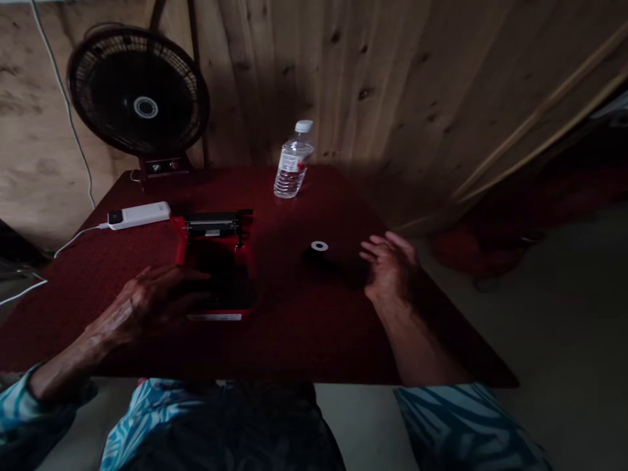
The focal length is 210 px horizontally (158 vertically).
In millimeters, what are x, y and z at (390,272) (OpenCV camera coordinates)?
(96, 69, 367)

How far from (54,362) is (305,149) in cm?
59.1

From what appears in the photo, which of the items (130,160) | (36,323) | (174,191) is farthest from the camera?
(130,160)

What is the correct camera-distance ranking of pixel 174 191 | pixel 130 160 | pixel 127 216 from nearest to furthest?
pixel 127 216 < pixel 174 191 < pixel 130 160

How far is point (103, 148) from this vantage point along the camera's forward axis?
0.56 meters

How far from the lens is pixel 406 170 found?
115.4 cm

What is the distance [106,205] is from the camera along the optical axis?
0.40 m

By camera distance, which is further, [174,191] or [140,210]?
[174,191]

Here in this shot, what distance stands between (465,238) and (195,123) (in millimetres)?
1551

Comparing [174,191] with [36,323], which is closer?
[36,323]

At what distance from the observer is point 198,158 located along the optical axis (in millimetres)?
703

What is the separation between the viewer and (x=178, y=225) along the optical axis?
253 mm

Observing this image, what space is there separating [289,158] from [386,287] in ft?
1.21

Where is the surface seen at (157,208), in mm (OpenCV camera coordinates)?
(-350, -85, 405)

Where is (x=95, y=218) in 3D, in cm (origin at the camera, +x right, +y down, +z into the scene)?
(-52.2, -5.6, 36.4)

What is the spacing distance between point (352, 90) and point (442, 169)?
0.65 metres

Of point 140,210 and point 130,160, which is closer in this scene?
point 140,210

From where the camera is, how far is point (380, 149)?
1.02m

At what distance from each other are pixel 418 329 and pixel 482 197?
142.1 centimetres

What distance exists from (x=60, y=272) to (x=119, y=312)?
11.72 inches

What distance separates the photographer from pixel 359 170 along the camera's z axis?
40.99 inches

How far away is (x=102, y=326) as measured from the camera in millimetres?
143

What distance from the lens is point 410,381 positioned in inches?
12.84
